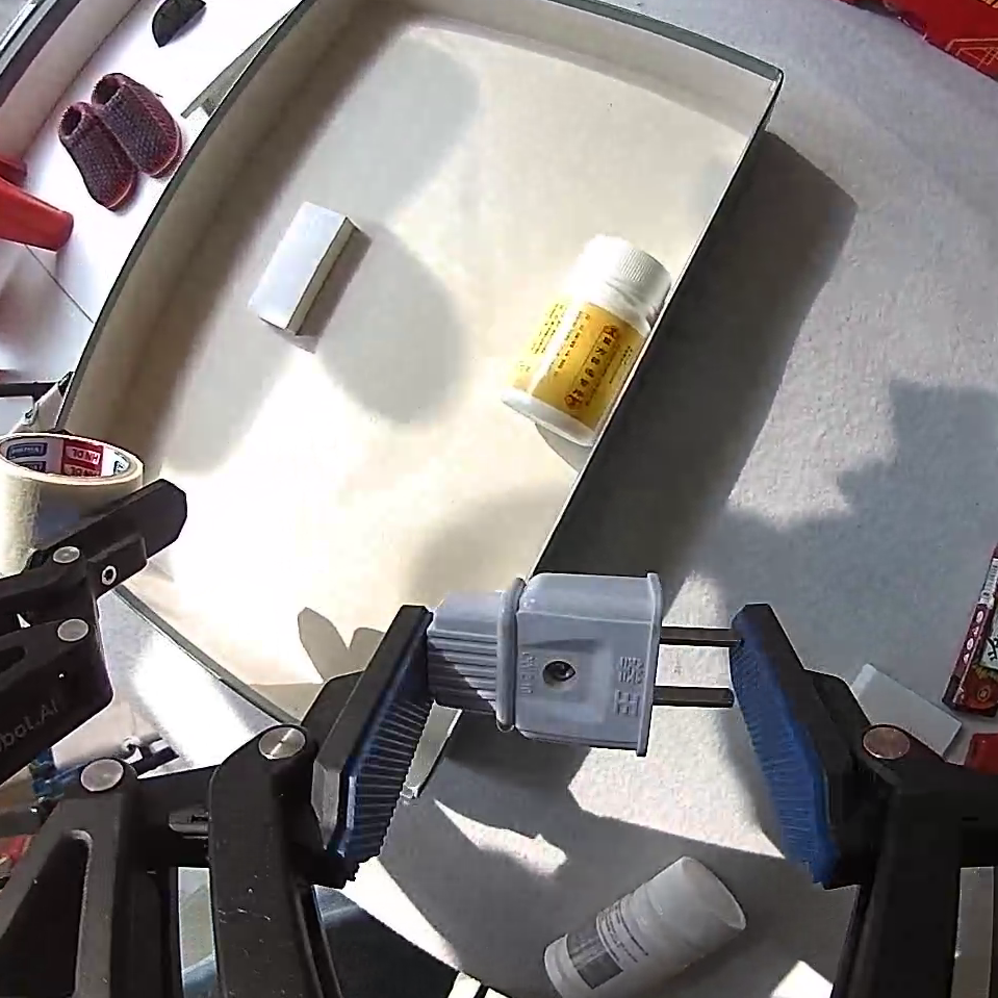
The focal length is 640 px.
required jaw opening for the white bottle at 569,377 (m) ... 0.03
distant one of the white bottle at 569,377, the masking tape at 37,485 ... white bottle
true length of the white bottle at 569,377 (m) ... 0.06
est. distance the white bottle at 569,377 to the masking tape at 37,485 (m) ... 0.15
